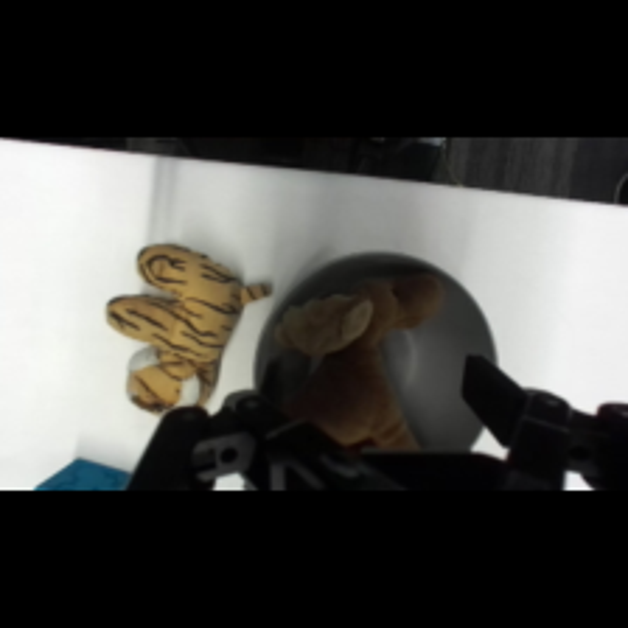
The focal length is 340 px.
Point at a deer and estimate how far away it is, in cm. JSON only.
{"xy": [337, 368], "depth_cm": 23.0}
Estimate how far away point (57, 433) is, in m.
0.292
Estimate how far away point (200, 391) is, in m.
0.263
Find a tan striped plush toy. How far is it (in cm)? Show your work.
Pixel: (175, 321)
Endpoints: (132, 396), (212, 257)
Size in pixels = √((212 - 132)² + (396 - 257)²) = 160 px
Physical size ≈ 12.2 cm
Depth = focal length × physical size / size in pixels = 340 × 12.2 / 160 = 25.9 cm
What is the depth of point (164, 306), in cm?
23.9
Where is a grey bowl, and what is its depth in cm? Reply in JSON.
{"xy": [438, 349], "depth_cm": 29.4}
